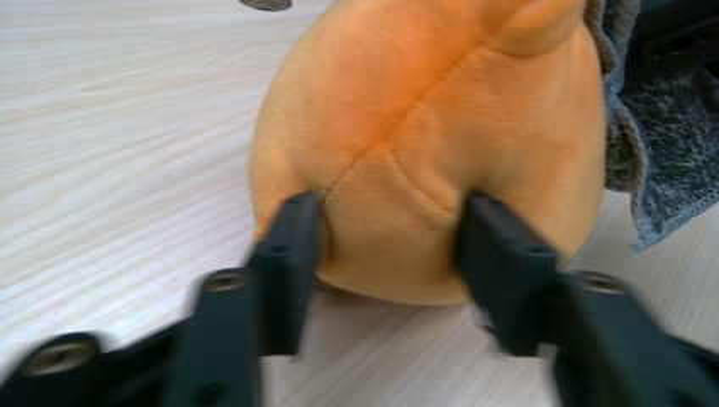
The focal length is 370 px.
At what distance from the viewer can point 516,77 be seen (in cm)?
8.3

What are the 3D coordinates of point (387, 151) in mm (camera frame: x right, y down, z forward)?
(7, -12, 87)

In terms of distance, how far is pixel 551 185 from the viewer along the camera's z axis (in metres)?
0.093

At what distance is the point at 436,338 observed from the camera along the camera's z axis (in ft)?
0.497

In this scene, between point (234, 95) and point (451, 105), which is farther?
point (234, 95)

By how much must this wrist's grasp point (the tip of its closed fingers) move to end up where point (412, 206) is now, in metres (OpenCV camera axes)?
(0.003, -0.007, -0.023)

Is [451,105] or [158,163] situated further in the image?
[158,163]

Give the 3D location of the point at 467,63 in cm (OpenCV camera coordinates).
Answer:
(2.3, -3.0, 7.9)

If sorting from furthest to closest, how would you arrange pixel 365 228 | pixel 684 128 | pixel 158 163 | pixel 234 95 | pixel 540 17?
pixel 234 95, pixel 158 163, pixel 684 128, pixel 365 228, pixel 540 17

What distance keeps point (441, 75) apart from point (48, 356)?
0.280 ft

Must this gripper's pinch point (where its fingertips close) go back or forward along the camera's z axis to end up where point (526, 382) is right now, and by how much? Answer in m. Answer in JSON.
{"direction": "forward", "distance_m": 0.033}

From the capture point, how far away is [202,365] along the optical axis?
4.9 centimetres

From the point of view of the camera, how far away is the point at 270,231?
7.9 centimetres

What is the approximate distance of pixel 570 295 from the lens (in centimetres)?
6.4

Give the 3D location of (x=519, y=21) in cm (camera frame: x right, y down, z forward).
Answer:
(3.1, -3.5, 7.1)

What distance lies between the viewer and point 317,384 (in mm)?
131

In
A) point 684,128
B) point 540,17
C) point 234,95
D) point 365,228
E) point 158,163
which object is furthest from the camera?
point 234,95

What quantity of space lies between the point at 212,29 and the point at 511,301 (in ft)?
0.964

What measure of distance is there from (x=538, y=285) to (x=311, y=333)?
96 millimetres

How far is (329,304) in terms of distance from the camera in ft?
0.499

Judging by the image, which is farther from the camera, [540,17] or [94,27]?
[94,27]

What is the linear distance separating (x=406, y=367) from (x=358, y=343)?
0.020m

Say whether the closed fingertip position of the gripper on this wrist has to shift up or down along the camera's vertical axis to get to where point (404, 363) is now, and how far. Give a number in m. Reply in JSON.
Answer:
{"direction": "down", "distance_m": 0.054}

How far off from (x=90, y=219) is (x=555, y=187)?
0.175 metres

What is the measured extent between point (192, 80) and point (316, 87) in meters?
0.179

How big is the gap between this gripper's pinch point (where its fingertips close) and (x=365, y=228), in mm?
21

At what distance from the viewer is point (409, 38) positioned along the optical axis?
8.1 cm
